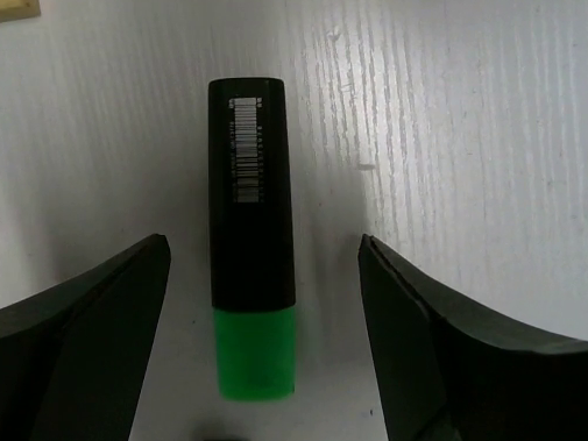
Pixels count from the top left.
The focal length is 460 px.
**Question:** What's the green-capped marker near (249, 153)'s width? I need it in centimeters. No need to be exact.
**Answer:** 3 centimeters

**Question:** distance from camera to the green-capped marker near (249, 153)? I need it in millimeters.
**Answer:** 140 millimeters

